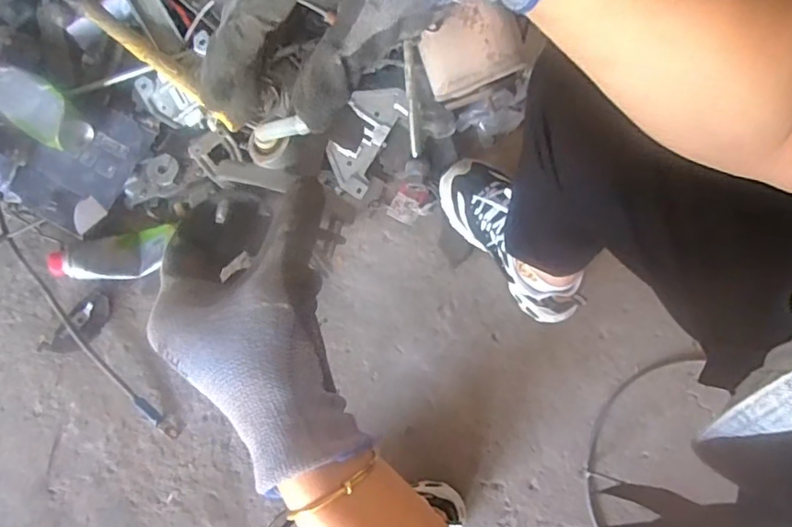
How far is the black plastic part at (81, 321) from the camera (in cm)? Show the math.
Endpoints: (107, 293), (56, 353)
Real size ≈ 11.6 cm
Apparent size = √((107 − 56)² + (353 − 293)²) = 79 px
Focal length ≈ 560 px
Depth = focal length × real size ÷ apparent size = 560 × 11.6 ÷ 79 = 82.2 cm
